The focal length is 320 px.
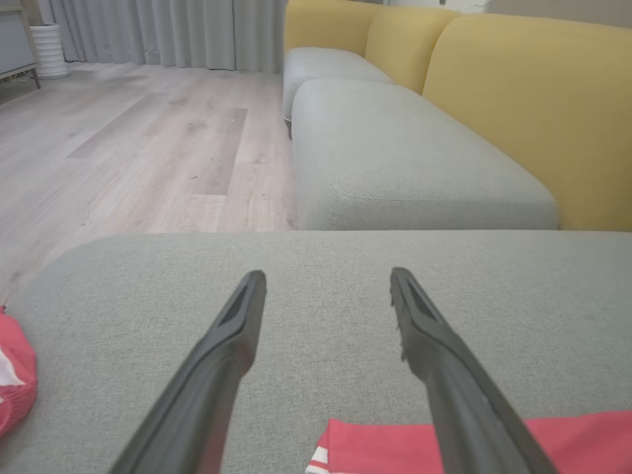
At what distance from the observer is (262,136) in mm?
1856

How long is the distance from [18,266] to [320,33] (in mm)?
2491

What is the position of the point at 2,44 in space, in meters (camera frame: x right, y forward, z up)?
(-1.918, 1.952, 1.184)

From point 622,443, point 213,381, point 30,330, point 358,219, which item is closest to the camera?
point 213,381

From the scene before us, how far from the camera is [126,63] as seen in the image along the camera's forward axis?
3.256 meters

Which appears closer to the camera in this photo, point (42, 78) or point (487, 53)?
point (487, 53)

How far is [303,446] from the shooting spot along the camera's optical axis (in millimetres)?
221

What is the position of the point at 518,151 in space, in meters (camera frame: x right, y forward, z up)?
(0.581, 0.906, 0.247)

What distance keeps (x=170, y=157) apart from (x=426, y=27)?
134.9cm

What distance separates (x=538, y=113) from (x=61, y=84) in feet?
10.087

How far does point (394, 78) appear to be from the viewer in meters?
1.845

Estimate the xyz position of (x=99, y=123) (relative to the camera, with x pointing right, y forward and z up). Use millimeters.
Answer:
(-1197, 1807, 627)

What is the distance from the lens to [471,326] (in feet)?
1.037

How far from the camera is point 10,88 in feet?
7.498

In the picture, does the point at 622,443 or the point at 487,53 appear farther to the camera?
the point at 487,53

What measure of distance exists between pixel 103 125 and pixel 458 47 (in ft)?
5.935

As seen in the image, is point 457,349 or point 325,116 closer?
point 457,349

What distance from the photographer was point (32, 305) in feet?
1.082

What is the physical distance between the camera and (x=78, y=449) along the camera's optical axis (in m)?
0.215

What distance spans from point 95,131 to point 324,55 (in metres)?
1.431

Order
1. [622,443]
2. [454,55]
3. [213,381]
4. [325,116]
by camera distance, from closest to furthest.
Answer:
1. [213,381]
2. [622,443]
3. [325,116]
4. [454,55]

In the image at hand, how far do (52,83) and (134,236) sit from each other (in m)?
2.914

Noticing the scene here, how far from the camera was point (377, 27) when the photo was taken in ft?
7.467
